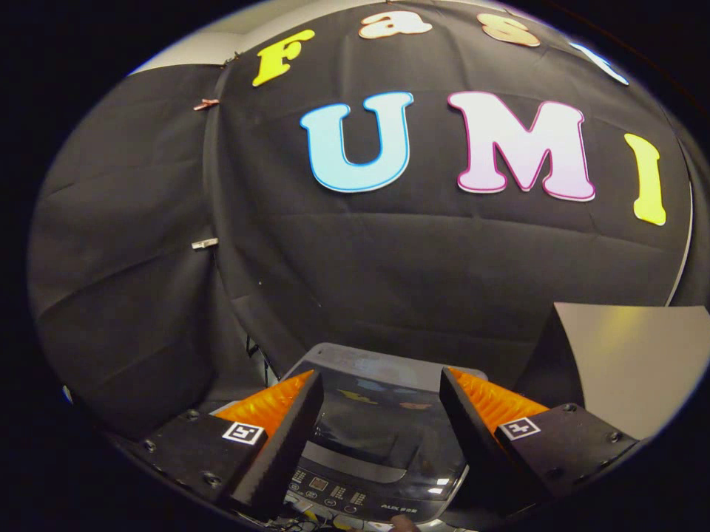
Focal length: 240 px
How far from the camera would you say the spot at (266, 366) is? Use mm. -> around 1066mm
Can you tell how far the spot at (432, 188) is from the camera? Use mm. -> around 532mm
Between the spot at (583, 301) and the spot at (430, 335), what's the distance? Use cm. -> around 48.5cm
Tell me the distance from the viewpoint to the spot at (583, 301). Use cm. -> around 42.9cm
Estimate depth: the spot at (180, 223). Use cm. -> around 73.6cm
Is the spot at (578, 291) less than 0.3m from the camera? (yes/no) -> no
